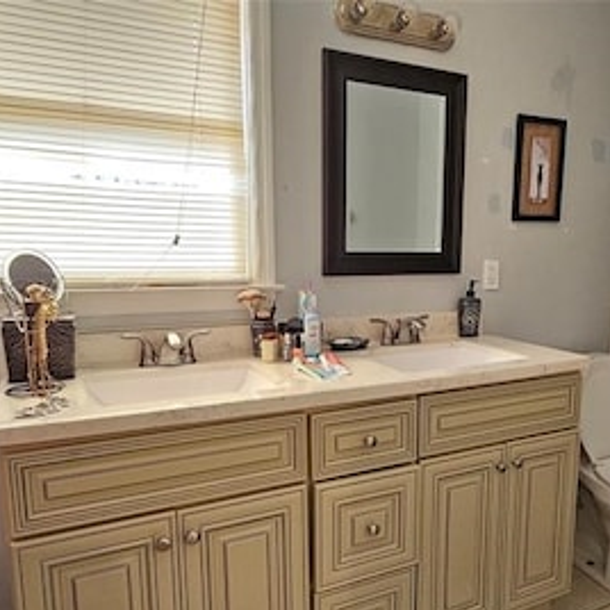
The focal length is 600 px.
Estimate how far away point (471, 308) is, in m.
2.20
